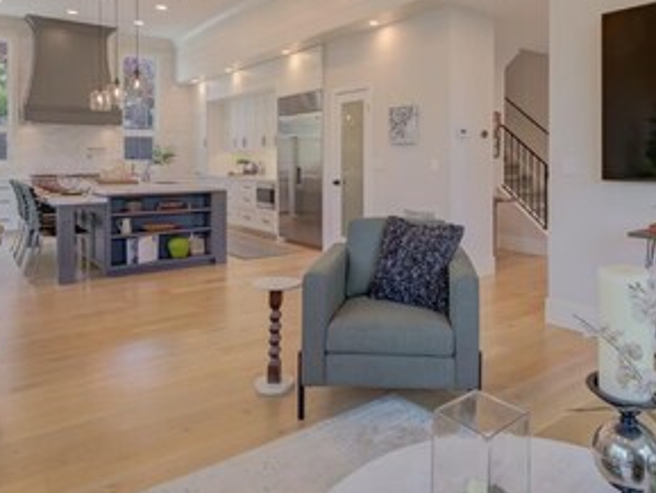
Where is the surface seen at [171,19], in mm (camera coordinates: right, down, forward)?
(-2445, -3720, 9019)

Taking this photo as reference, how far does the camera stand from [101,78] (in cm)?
961

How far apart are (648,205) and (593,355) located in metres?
1.01

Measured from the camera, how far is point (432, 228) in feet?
9.20

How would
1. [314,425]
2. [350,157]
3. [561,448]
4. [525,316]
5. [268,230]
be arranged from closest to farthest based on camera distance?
[561,448], [314,425], [525,316], [350,157], [268,230]

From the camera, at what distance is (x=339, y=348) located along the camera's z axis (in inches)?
99.3

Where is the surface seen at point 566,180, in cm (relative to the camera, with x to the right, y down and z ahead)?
(174, -48, 372)

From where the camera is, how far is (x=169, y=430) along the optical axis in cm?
265

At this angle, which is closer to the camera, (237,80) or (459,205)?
(459,205)

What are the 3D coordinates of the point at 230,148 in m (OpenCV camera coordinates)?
(-1.66, -1.82, 10.11)

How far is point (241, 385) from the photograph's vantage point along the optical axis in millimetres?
3093

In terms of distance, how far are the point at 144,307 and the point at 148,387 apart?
5.50ft

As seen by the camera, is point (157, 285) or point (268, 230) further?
point (268, 230)

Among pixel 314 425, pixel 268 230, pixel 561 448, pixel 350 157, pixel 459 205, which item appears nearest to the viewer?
pixel 561 448

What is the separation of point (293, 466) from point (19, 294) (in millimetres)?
3941

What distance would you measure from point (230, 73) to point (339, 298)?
739 centimetres

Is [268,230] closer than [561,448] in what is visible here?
No

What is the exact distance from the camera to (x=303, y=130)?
7625 mm

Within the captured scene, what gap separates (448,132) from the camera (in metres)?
5.23

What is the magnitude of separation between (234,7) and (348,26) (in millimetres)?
2834

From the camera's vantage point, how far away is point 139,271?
6109 millimetres

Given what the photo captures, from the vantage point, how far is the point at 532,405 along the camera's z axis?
266cm

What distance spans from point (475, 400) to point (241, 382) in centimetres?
212
